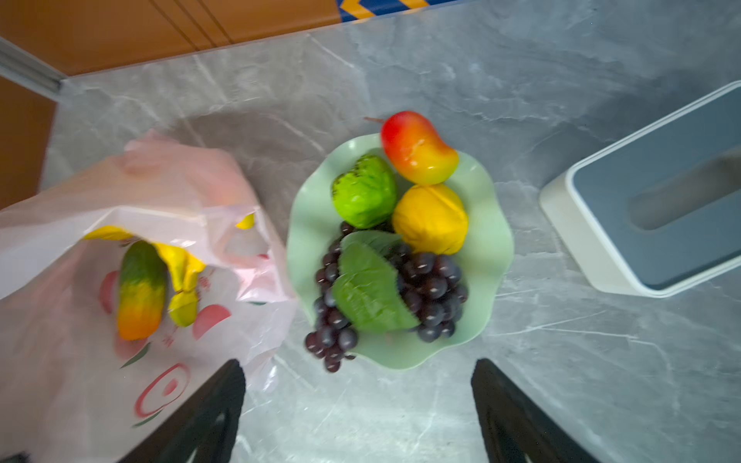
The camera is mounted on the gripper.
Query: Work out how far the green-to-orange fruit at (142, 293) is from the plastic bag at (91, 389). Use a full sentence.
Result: The distance separating the green-to-orange fruit at (142, 293) and the plastic bag at (91, 389) is roughly 11.9 cm.
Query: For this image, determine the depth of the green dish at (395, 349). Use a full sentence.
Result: Along the camera's viewing axis, the green dish at (395, 349) is 25.3 cm out.
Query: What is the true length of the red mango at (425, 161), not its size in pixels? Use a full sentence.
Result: Lengthwise, the red mango at (425, 161) comes in at around 8.0 cm.
